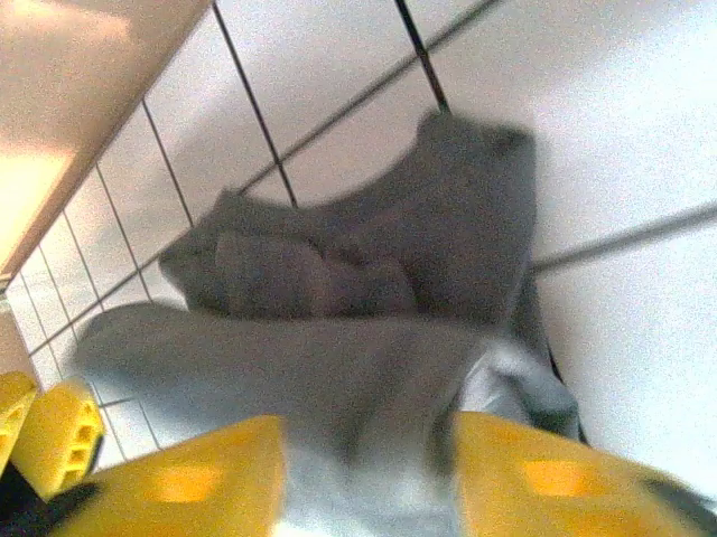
**Which is farther out, the cloth at (448, 235) or the point at (688, 137)?**
The cloth at (448, 235).

**Please give distance of the point at (688, 137) from the cloth at (448, 235). In centimetres, please. A rough figure will do. Say it as you would aloud.**
Nine centimetres.

**please estimate depth for the point at (191, 21)
In centimetres, please. A rough figure will do. Say it as you would aloud.**
Twenty-six centimetres.

**Depth-wise, the point at (259, 130) or the point at (149, 75): which comes first?**
The point at (259, 130).

**Estimate, in the real 3D scene, the distance from the point at (590, 43) to the point at (78, 120). In centimetres, please. A rough figure will do. Say it as you would aloud.**
Thirty-four centimetres.

**Which one is more in the foreground, the point at (283, 83) or the point at (590, 43)?**
The point at (590, 43).

**If you measured straight from the point at (283, 83) to the point at (149, 75) with a ruler, what would you get in centimetres? A rough figure will do. Say it as you would aloud.**
Thirteen centimetres.

